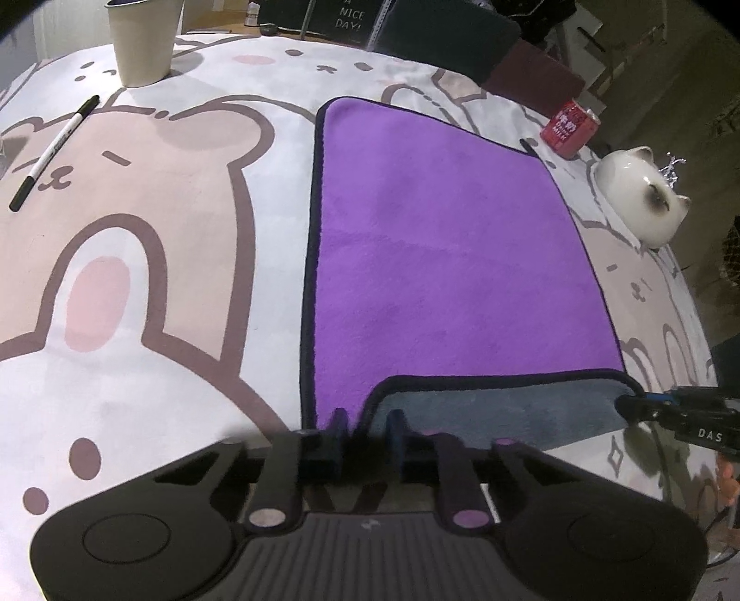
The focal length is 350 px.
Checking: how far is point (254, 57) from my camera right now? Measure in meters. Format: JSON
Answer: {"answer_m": 0.276}
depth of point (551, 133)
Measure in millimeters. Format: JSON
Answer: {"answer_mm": 397}
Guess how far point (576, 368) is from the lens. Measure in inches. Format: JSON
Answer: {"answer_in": 9.4}
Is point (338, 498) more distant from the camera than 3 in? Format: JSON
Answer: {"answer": true}
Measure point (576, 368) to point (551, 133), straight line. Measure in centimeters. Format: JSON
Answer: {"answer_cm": 38.1}
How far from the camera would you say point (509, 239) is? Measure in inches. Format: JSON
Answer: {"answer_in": 10.5}
